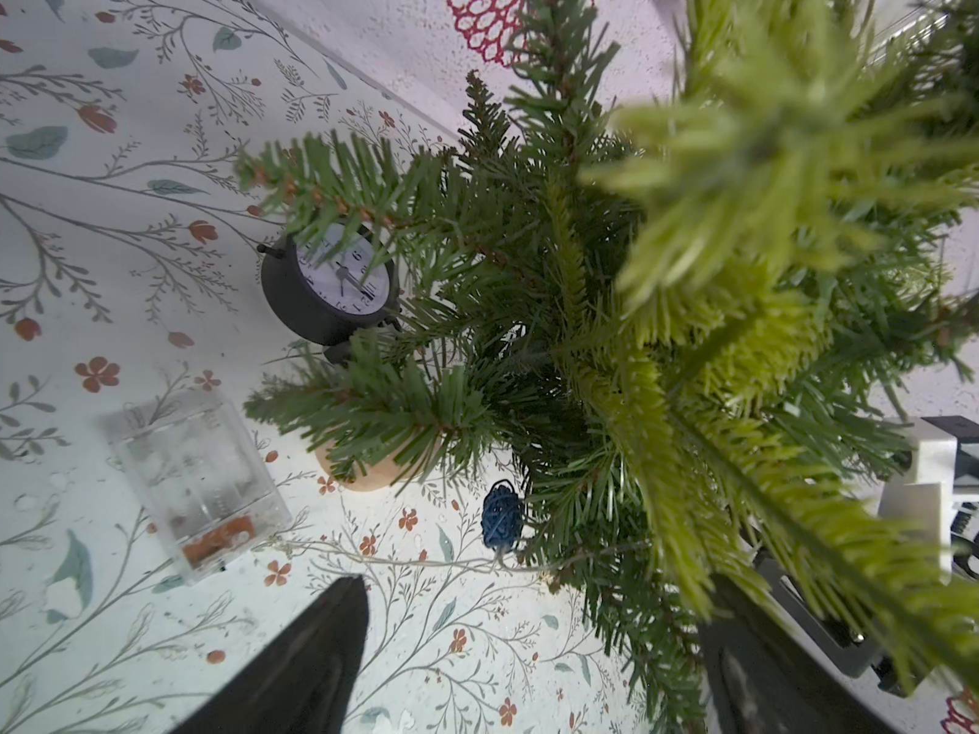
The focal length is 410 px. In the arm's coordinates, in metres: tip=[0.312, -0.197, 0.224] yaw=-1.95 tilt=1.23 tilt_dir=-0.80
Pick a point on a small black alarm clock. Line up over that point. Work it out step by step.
Small black alarm clock: at (336, 296)
Spot straight below the gripper: (223, 622)
Gap right in the image ≈ -0.009 m (as if seen from straight overhead; perspective puts the point's pixel right of the landing spot)
Gap up in the image ≈ 0.180 m
Image right, in the arm's axes = (cos(yaw), sin(yaw)) = (cos(-1.95), sin(-1.95)) = (-0.370, -0.929)
Image up, in the arm's axes = (-sin(yaw), cos(yaw)) = (0.929, -0.370)
Move = gap right × image right + gap up × image up = -0.009 × (-0.370, -0.929) + 0.180 × (0.929, -0.370) = (0.171, -0.058) m
New position = tip + move = (0.312, -0.197) + (0.171, -0.058) = (0.483, -0.255) m
Length of the move = √(0.171² + (-0.058)²) = 0.181 m
Already lined up (within 0.02 m)? 0.181 ≥ 0.02, so no
